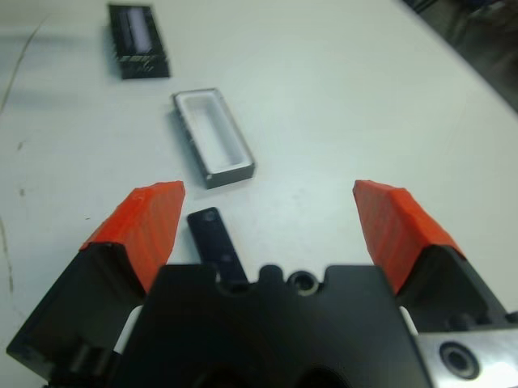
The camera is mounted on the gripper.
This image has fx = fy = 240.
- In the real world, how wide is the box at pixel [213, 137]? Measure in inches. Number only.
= 1.9
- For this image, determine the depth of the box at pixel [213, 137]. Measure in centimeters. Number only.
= 24.4
